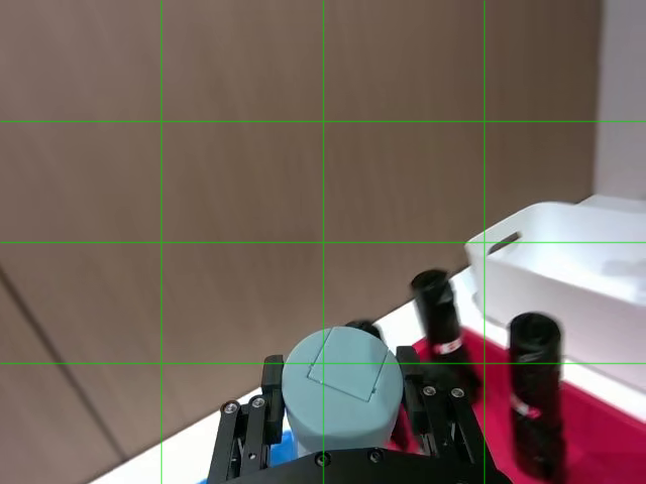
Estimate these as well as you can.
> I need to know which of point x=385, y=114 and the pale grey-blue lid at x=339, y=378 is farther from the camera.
point x=385, y=114
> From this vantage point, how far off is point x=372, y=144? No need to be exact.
about 56cm
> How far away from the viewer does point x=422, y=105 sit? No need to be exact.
about 58cm
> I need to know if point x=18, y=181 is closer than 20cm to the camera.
no
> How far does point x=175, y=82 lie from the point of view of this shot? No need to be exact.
about 42cm
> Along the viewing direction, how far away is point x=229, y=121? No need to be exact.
about 46cm
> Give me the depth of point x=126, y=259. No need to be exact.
about 44cm
